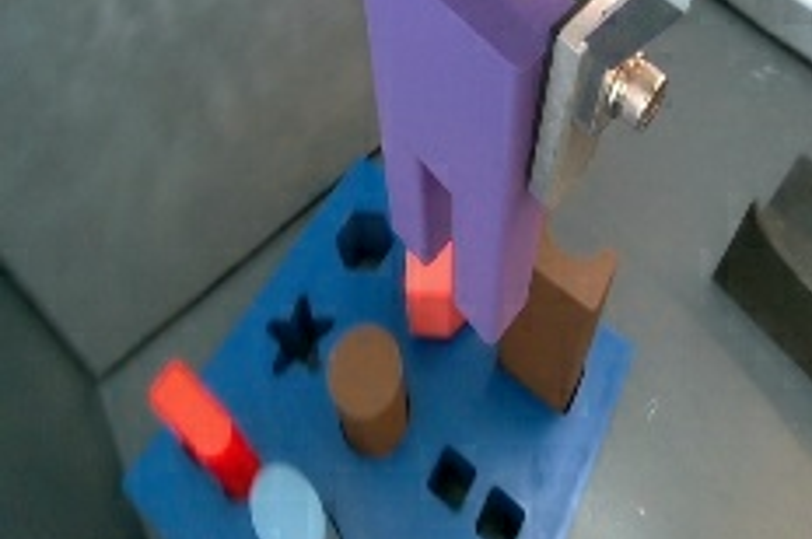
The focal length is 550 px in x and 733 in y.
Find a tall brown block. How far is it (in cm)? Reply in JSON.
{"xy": [365, 376], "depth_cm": 29.7}
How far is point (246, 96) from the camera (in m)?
0.440
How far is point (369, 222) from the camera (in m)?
0.419
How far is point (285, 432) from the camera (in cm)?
33.4
